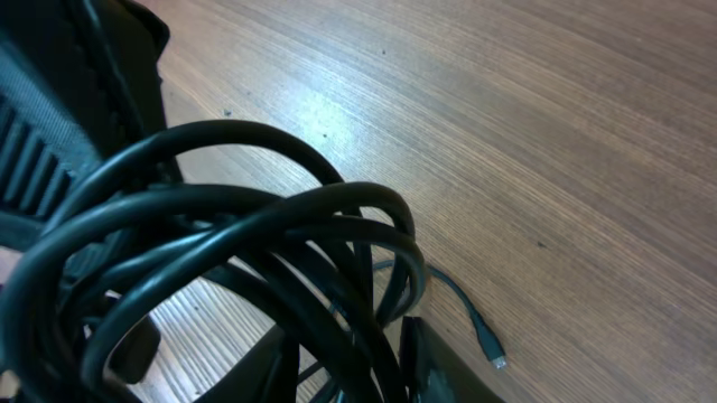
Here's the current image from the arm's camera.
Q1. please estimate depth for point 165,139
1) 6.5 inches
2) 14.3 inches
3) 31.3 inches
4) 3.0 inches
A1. 4

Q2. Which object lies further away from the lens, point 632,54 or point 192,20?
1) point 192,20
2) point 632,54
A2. 1

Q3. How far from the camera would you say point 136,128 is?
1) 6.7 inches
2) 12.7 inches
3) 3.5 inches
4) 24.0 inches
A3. 3

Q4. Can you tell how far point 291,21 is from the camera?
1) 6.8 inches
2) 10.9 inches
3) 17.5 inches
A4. 3

